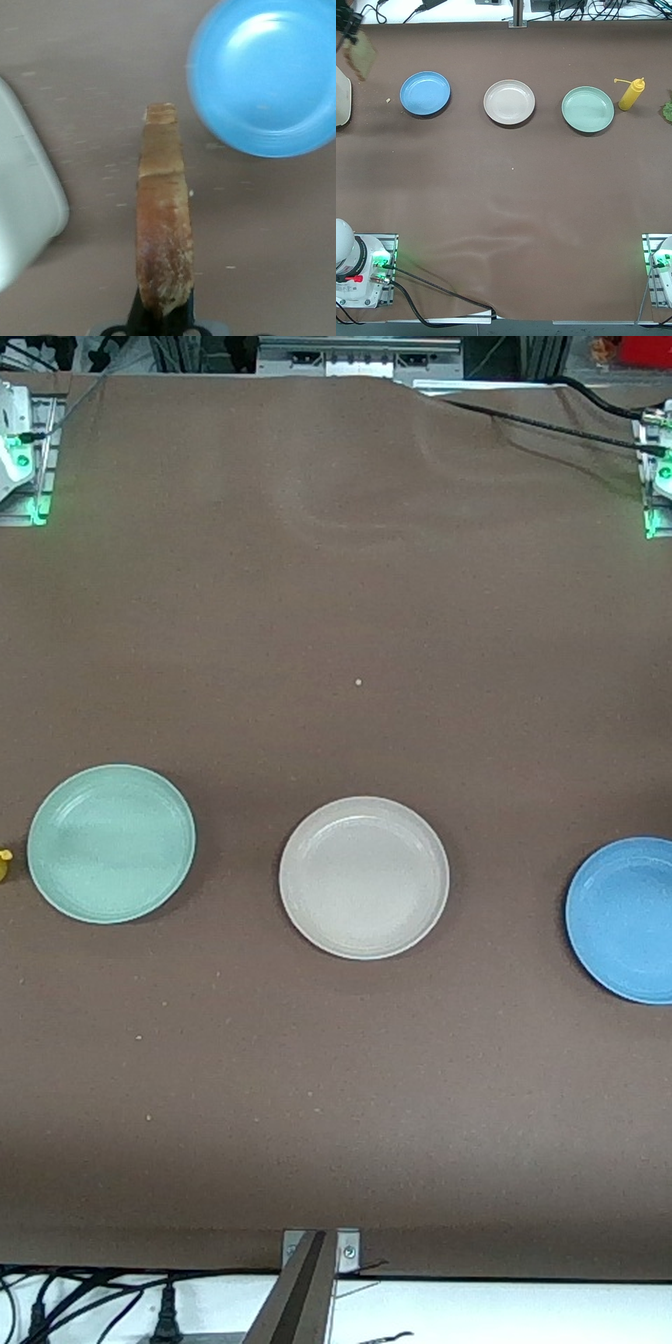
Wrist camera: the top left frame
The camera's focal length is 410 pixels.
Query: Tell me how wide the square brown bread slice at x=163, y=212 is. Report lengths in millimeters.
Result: About 18 mm.
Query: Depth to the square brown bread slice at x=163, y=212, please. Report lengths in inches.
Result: About 5.2 in.
